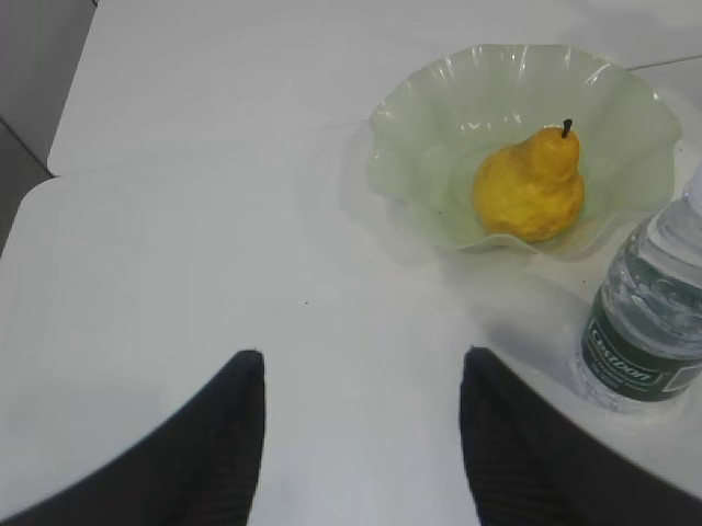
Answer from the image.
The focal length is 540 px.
how wide would u say the pear is
No need to be exact. Spell it out.
Answer:
Seventy millimetres
Depth check: which is nearer the camera, the pear or the plate?
Answer:
The pear
From where this photo was taken, how far away is the upright bottle? No need to be exact. Spell it out.
Answer:
Two hundred thirty-eight millimetres
